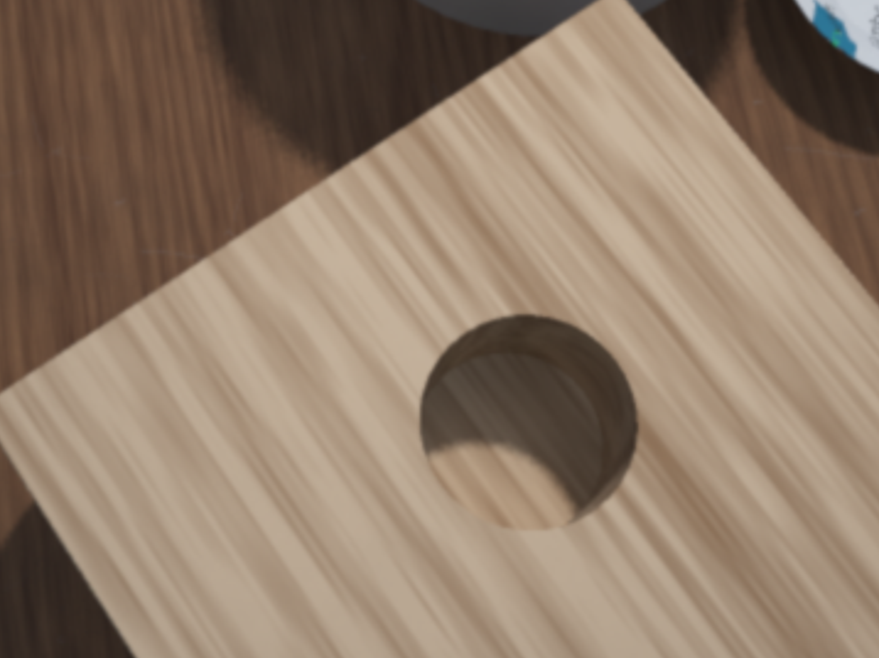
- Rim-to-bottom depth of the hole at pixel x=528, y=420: 3.9 centimetres
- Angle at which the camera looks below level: 76°
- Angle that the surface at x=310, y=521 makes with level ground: 0°
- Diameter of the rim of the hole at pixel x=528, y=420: 4.7 centimetres
